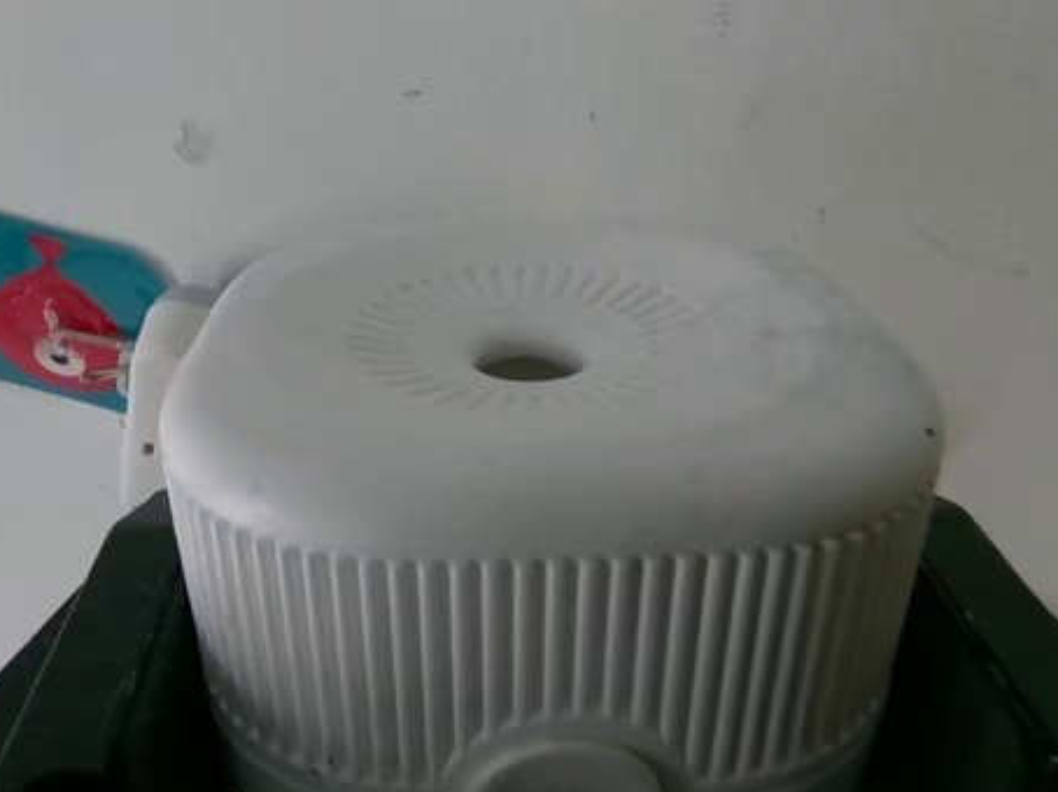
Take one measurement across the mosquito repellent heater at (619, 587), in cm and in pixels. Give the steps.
Physical size ≈ 5.2 cm
Endpoints: (187, 587), (910, 587)
Apparent size = 910 - 187 = 723 px
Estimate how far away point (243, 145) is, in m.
0.226
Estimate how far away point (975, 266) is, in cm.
21.2
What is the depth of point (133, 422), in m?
0.258
